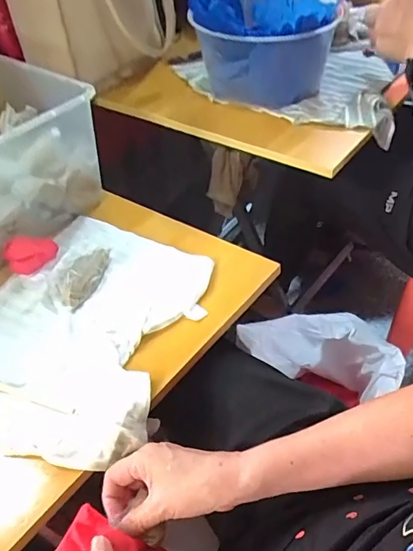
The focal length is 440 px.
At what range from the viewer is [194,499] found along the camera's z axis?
320 mm

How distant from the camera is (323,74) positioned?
820mm

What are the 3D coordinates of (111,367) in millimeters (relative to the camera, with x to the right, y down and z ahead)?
(-98, 103, 462)

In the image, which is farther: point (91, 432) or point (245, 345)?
point (245, 345)

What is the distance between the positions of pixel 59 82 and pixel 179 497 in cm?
55.3

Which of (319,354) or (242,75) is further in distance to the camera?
(319,354)

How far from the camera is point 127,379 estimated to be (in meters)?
0.446

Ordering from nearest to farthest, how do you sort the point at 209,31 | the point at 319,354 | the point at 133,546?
the point at 133,546 < the point at 209,31 < the point at 319,354

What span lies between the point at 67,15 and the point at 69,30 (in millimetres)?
19

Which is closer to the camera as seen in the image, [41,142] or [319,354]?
[41,142]

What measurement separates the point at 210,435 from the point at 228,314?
141mm

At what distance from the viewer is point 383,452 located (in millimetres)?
318

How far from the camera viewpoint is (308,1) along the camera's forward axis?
2.676 ft

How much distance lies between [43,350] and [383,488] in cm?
38.3

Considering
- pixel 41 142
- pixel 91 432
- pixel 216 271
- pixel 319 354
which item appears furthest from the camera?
pixel 319 354

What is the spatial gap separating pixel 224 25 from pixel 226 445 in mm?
577

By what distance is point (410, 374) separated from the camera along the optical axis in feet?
3.233

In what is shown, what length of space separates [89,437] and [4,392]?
0.373 feet

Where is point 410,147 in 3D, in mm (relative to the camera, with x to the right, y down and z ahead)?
(321, -182, 722)

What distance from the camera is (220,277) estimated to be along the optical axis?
22.06 inches

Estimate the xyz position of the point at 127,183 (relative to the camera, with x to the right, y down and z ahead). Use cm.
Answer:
(-16.6, -17.4, 107.8)

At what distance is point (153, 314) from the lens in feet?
1.707

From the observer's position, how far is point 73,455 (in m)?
0.397
